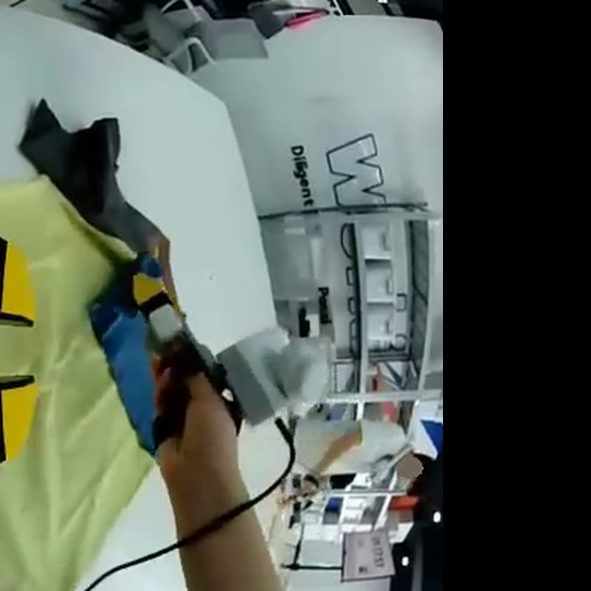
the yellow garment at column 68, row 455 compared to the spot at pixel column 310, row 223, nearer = the yellow garment at column 68, row 455
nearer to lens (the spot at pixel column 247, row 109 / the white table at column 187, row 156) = the white table at column 187, row 156
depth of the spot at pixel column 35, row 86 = 0.24 m
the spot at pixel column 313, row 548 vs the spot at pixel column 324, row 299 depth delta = 0.68 m
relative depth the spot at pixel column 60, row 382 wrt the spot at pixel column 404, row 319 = -2.52 m
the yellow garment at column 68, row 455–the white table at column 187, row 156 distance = 0.56 m
